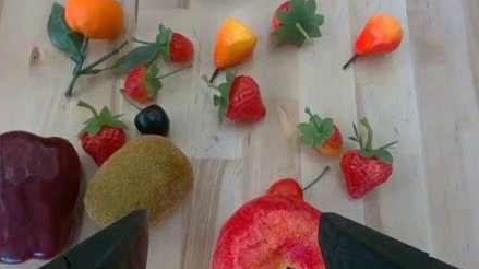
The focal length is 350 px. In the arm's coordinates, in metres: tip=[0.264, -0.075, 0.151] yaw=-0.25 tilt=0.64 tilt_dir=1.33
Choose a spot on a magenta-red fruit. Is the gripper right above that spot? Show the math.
Magenta-red fruit: pixel (274, 259)
Where the gripper would land: (223, 246)
Error right in the picture ≈ 0.026 m
Error up in the picture ≈ -0.008 m
Picture right, in the arm's axes = (cos(yaw), sin(yaw)) = (cos(-0.25), sin(-0.25)) = (0.969, -0.247)
Picture up, in the arm's axes = (-sin(yaw), cos(yaw)) = (0.247, 0.969)
Move = error right × picture right + error up × picture up = 0.026 × (0.969, -0.247) + (-0.008) × (0.247, 0.969) = (0.023, -0.014) m
Goal = tip + move = (0.264, -0.075) + (0.023, -0.014) = (0.287, -0.089) m
Distance to move = √(0.023² + (-0.014)²) = 0.027 m
Lined up (within 0.02 m)? 0.027 ≥ 0.02, so no
